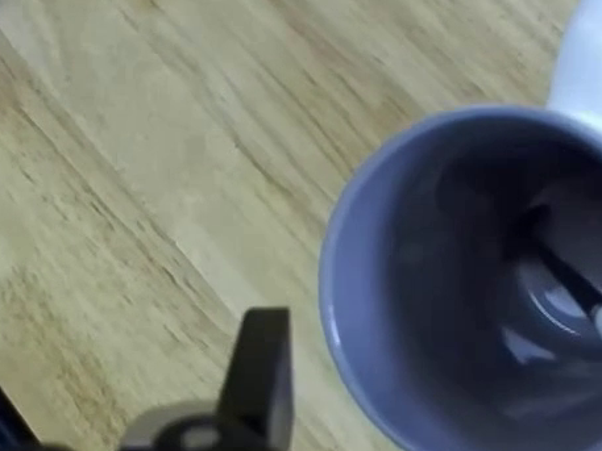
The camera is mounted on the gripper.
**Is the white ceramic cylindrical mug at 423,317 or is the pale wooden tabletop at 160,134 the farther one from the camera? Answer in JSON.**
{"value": "pale wooden tabletop"}

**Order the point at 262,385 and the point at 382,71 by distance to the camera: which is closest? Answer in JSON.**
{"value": "point at 262,385"}

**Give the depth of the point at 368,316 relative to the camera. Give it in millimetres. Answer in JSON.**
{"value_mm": 239}

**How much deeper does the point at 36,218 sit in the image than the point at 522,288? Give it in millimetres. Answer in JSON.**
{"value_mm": 120}

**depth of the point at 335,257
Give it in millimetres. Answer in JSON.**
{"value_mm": 226}

